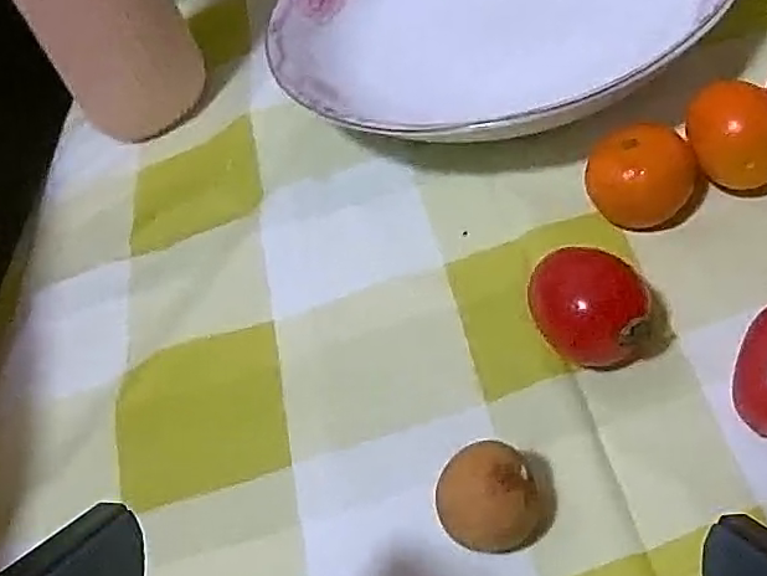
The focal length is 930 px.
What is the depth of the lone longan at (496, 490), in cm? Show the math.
Real size ≈ 2.7 cm
Opposite edges: (496, 440), (496, 554)
Apparent size = 554 - 440 = 114 px
Distance = focal length * real size / apparent size = 930 * 2.7 / 114 = 22.0 cm
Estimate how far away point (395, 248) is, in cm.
29.8
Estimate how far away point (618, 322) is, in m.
0.234
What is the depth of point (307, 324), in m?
0.287
